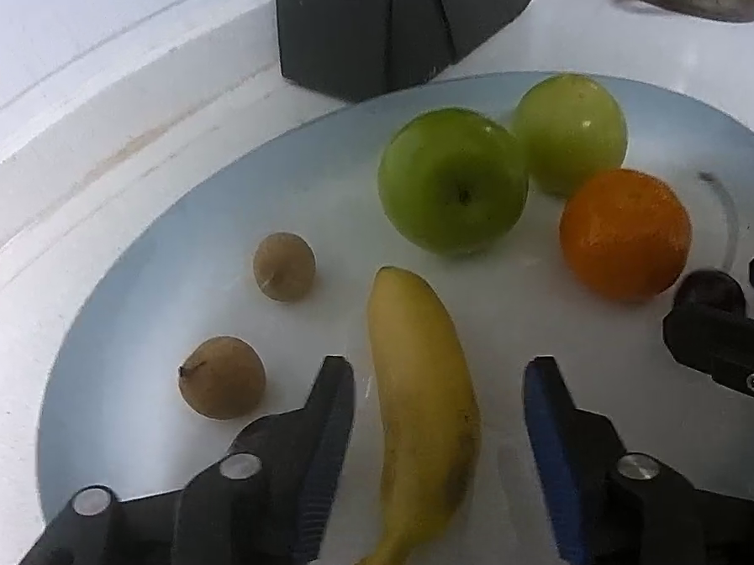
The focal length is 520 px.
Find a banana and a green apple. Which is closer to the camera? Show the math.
Banana: pixel (428, 405), depth ≈ 12.7 cm
Green apple: pixel (451, 175), depth ≈ 16.3 cm
Depths: 12.7 < 16.3
Closer to the camera: banana
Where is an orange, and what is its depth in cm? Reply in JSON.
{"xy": [624, 224], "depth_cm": 15.5}
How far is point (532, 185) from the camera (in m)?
0.215
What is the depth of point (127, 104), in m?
0.240
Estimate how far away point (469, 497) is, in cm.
13.3
